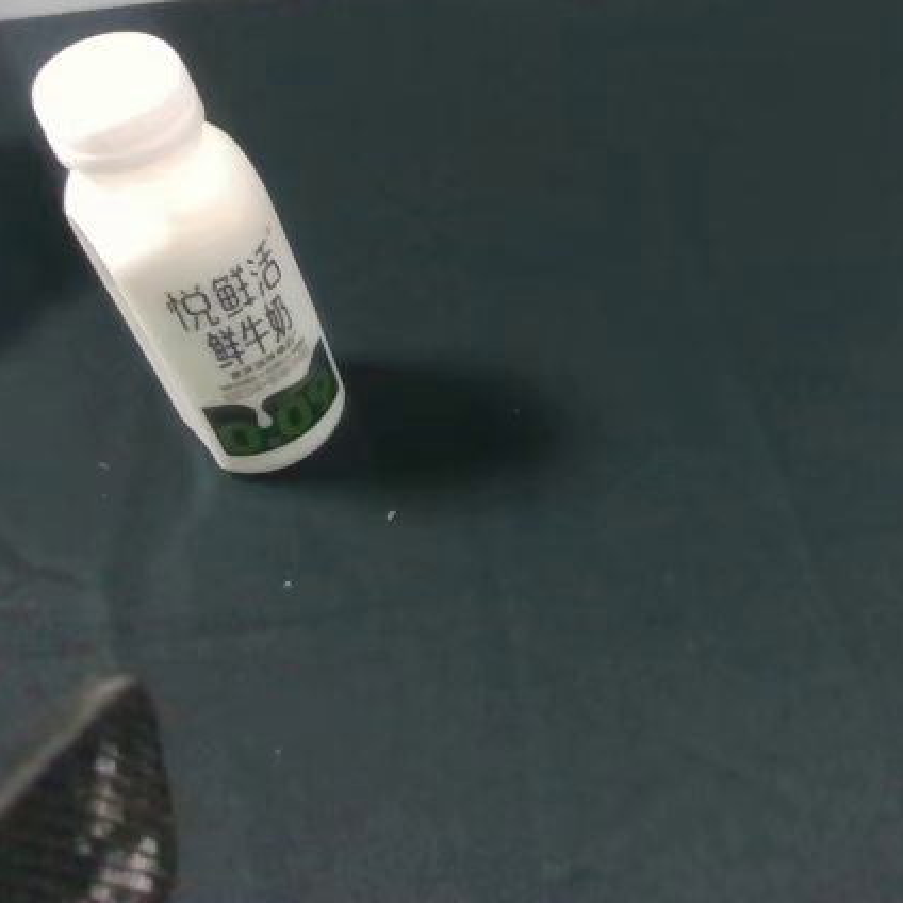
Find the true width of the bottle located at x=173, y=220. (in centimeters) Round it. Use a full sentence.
From the image, the width of the bottle located at x=173, y=220 is estimated at 5 centimeters.

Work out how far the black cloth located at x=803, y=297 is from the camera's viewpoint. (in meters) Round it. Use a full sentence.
The camera sees the black cloth located at x=803, y=297 at a depth of 0.50 meters.

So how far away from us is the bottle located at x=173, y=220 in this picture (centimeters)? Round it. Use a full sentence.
The bottle located at x=173, y=220 sits 36 centimeters from the camera.

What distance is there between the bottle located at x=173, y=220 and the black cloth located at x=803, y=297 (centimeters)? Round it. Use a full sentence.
distance from the bottle located at x=173, y=220 to the black cloth located at x=803, y=297 is roughly 24 centimeters

